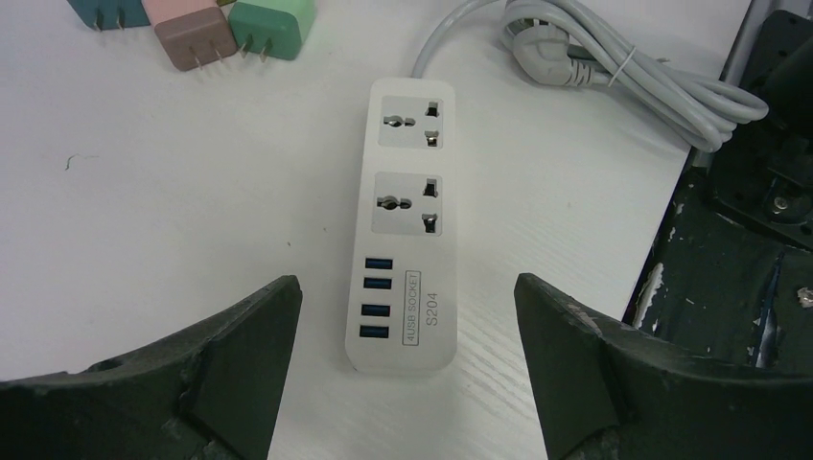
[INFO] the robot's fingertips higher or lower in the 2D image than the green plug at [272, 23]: Lower.
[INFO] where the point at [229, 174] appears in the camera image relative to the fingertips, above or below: Above.
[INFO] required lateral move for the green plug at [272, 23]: Left.
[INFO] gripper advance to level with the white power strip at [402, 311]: 8 mm.
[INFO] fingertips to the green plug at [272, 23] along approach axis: 180 mm.
